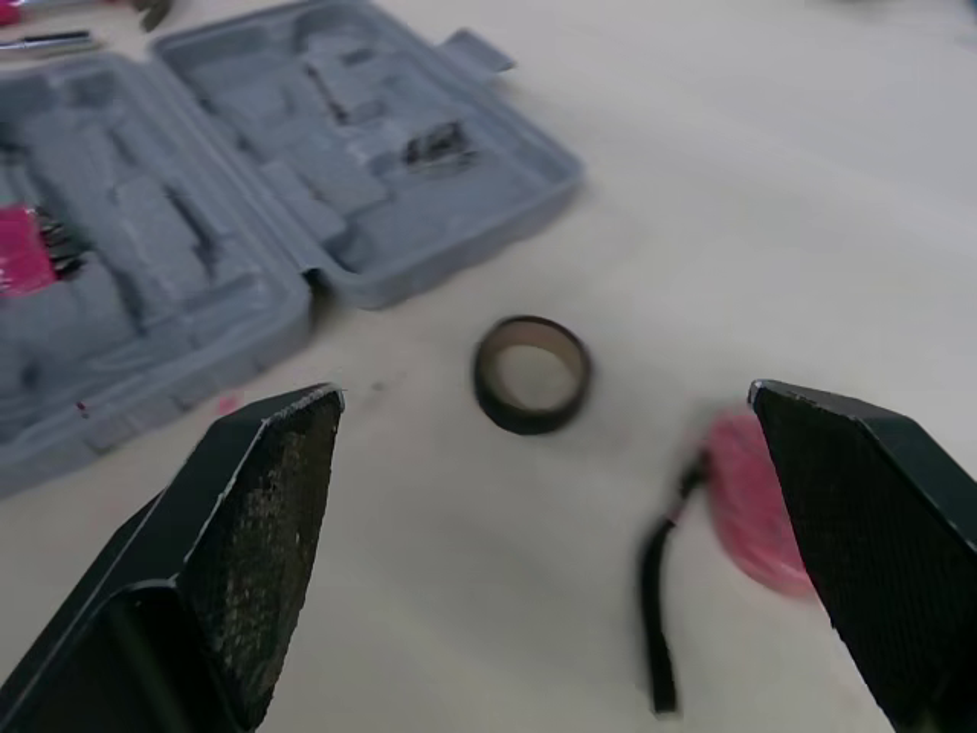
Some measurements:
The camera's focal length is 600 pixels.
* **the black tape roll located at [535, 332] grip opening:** 4.1 centimeters
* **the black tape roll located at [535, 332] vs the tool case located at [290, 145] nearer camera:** the black tape roll
